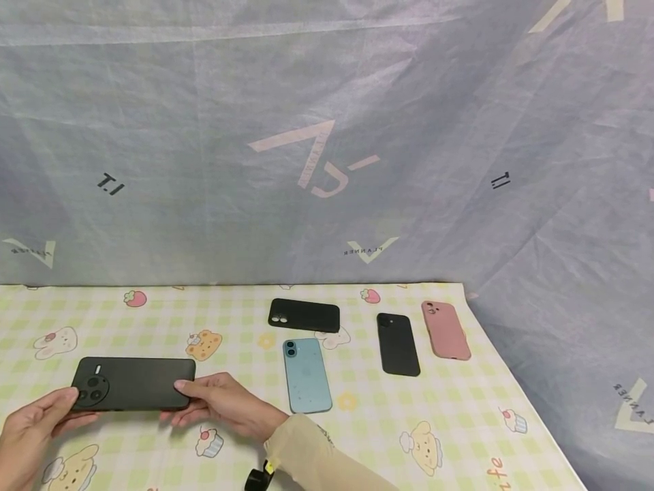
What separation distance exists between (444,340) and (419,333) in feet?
0.163

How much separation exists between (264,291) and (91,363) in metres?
0.343

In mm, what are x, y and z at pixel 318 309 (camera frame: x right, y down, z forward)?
(-18, 153, 701)

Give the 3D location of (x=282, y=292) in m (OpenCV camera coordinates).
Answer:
(-0.101, 0.116, 0.716)

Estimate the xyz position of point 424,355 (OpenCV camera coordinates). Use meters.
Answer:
(0.190, 0.241, 0.653)

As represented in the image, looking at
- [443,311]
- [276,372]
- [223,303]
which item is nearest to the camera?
[276,372]

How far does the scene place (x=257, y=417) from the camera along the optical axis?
0.431m

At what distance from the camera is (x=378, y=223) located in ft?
2.085

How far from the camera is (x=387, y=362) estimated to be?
627 millimetres

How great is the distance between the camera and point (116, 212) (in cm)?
46.4

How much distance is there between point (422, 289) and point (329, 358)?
12.40 inches

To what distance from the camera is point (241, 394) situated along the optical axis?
44.8cm

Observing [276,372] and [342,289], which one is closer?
[276,372]

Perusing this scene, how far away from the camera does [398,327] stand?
2.277ft

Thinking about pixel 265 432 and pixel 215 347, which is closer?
pixel 265 432

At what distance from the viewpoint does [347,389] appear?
57.1cm

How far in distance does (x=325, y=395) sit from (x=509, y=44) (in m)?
0.622

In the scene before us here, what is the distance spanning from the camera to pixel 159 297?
0.659m

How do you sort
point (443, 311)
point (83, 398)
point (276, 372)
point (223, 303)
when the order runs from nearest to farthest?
1. point (83, 398)
2. point (276, 372)
3. point (223, 303)
4. point (443, 311)

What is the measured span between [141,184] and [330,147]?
0.268m

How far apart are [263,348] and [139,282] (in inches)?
12.05

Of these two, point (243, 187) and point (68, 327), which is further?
point (68, 327)

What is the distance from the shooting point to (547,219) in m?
0.602
